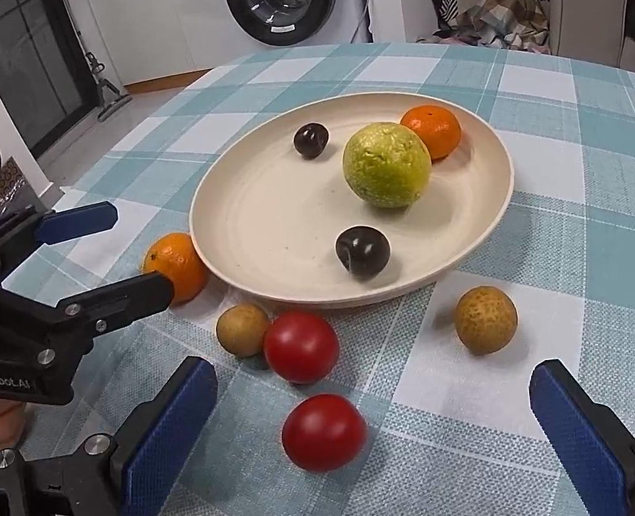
I want to know how far the spot at pixel (69, 368) is from the camera. Give it in mm. Answer in JSON.
=> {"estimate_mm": 107}
What's the distance to the spot at pixel (629, 425) from the camera position (mm)? Answer in JSON.
=> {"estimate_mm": 106}
From the camera, how far is the spot at pixel (136, 439) (mm)? Answer in JSON.
=> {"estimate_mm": 70}
From this vantage point, how far off is the spot at pixel (463, 496) (mm)? Answer in JSON.
=> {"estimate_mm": 115}
Report the depth value at the spot at pixel (577, 171). Give it in mm. Answer in JSON.
=> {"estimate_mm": 207}
How far from the camera would you say the spot at pixel (324, 493) is (mm)? Answer in JSON.
=> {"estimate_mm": 130}
What's the range from the camera to the spot at pixel (587, 372) (mm)? Answer in JSON.
=> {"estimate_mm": 129}
